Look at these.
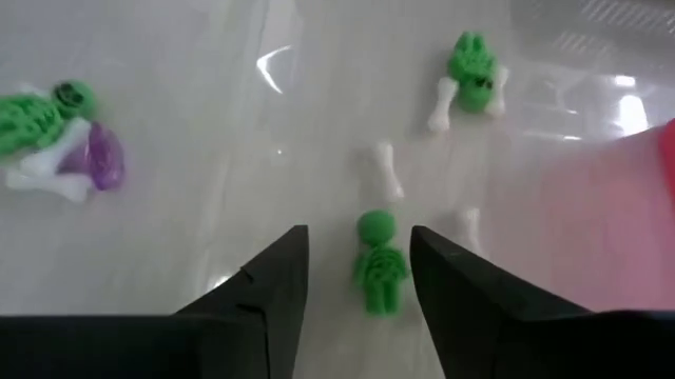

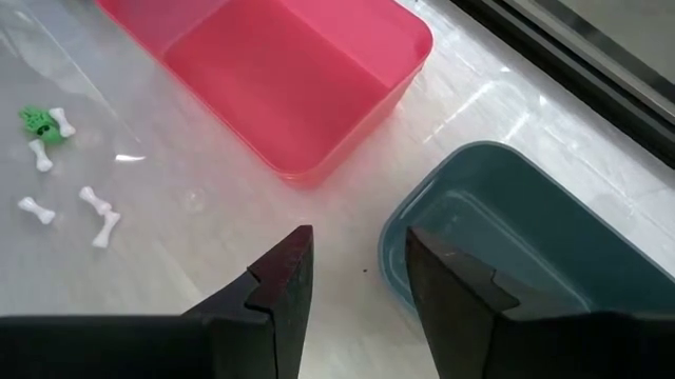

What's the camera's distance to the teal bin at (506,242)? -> The camera is 23cm from the teal bin at (506,242).
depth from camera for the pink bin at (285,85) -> About 26cm.
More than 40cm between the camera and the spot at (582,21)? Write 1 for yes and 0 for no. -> 0
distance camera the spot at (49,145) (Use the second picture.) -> Estimated at 25cm.
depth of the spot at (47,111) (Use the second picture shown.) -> It's roughly 25cm from the lens.
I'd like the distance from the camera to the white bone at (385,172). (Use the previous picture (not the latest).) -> Estimated at 13cm.
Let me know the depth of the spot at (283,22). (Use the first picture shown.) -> It's 15cm away.
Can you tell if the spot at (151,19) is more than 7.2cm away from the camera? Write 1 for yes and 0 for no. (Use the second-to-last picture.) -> 1
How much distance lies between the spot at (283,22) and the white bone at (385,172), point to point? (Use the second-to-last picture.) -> Roughly 8cm.
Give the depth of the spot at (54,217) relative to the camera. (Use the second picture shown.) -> I'd estimate 23cm.
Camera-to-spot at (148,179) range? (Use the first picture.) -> About 12cm from the camera.
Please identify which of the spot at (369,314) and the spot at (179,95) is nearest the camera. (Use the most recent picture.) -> The spot at (369,314) is nearer the lens.
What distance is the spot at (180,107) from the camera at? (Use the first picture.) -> It's 13cm away.
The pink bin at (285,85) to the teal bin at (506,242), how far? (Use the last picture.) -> They're about 19cm apart.
